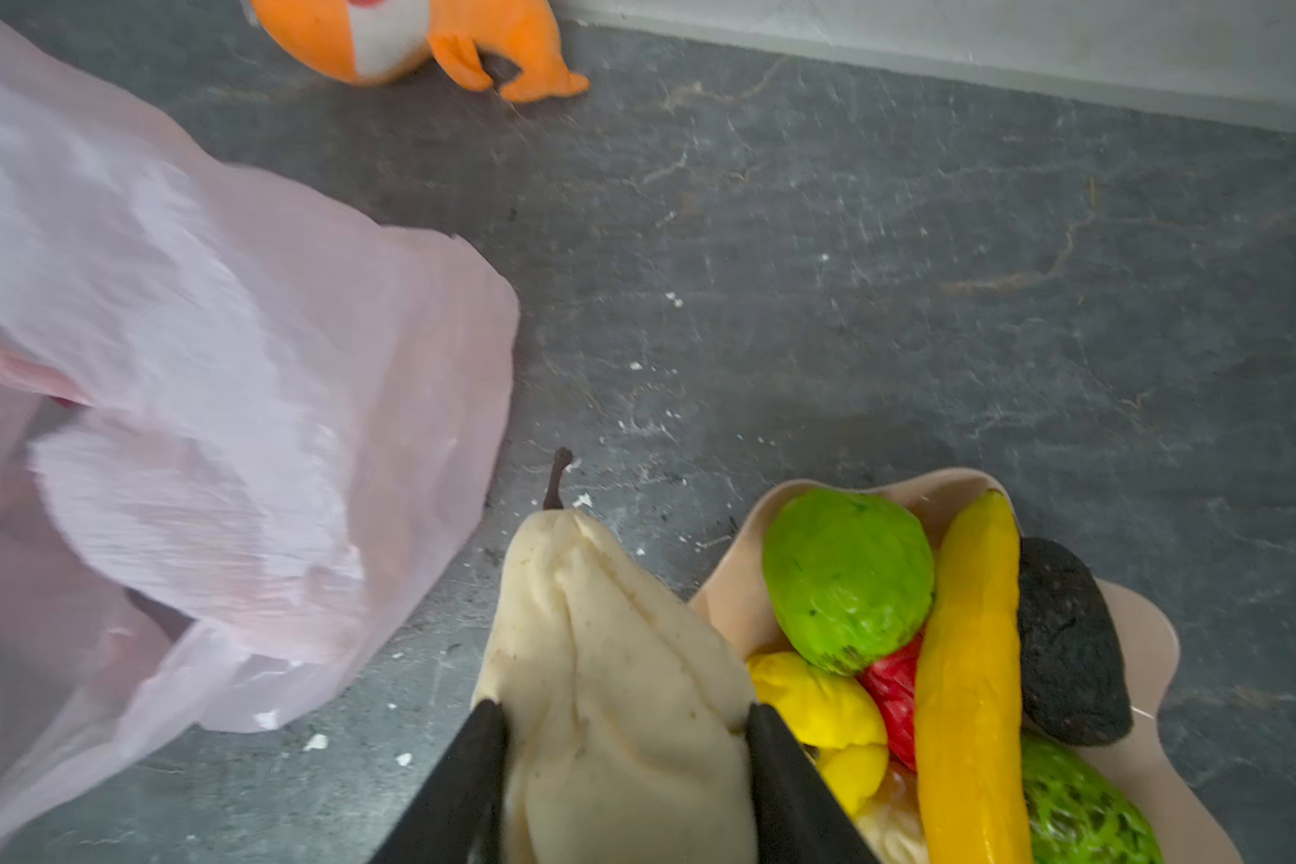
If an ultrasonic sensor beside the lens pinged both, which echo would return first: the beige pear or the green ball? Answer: The beige pear.
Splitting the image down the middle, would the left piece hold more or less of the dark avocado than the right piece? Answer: Less.
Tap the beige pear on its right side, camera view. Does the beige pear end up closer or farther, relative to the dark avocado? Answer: Farther.
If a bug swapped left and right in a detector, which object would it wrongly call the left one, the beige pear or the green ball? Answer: The green ball.
